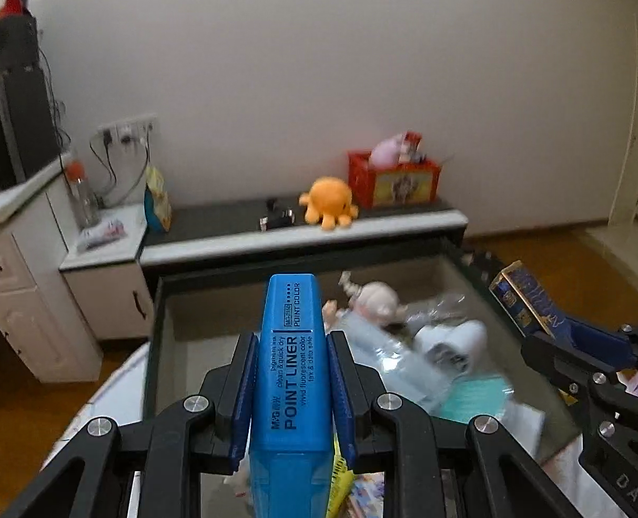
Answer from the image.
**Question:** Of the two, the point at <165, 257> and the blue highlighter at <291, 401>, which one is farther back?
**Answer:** The point at <165, 257>

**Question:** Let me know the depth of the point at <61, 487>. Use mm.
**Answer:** 40 millimeters

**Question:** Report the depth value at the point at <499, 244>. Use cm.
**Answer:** 178.9 centimeters

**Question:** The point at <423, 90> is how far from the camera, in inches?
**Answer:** 47.6 inches

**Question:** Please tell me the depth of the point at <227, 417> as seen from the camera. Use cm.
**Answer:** 7.0 centimeters

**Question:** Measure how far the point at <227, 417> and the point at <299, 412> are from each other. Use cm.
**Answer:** 2.5 centimeters

